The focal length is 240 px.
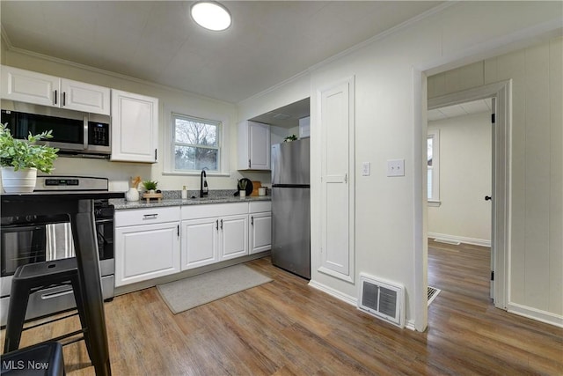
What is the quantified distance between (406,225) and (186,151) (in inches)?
116

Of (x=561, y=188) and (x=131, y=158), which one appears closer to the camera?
(x=561, y=188)

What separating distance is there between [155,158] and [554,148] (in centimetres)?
379

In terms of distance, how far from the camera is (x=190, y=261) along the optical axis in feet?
8.93

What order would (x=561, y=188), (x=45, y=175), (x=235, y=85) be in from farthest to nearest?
(x=235, y=85), (x=45, y=175), (x=561, y=188)

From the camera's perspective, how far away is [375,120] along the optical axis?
2.06m

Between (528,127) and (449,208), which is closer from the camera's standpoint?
(528,127)

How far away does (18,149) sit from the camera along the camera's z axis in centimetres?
97

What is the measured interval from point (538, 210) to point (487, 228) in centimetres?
266

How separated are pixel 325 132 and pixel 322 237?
3.59ft

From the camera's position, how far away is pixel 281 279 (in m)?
2.75

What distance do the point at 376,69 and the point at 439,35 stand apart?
48cm

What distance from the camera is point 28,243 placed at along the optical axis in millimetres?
1825

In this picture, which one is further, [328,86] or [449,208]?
[449,208]

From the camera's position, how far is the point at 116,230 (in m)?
2.25

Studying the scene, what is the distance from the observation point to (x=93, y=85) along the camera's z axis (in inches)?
95.4

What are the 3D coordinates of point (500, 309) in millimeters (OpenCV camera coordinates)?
(1919, 1061, 2088)

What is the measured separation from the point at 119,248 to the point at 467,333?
3.00 metres

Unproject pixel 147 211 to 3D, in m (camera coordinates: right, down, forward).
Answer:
(-1.36, 0.24, 2.43)

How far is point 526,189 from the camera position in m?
2.02

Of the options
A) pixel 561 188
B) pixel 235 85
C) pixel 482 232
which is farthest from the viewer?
pixel 482 232

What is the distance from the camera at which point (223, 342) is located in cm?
166

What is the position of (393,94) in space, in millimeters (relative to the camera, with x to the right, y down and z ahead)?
(916, -761, 1949)
